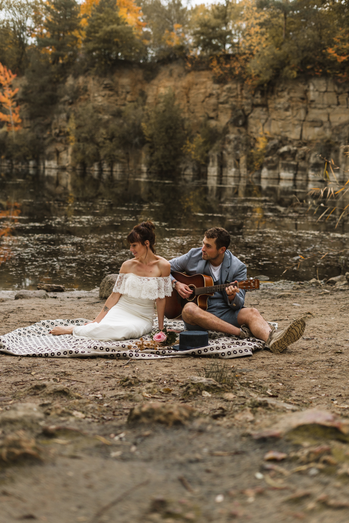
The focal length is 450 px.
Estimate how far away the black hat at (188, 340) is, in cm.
472.7
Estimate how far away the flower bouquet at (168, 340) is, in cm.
505.9
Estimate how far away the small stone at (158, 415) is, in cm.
239.3
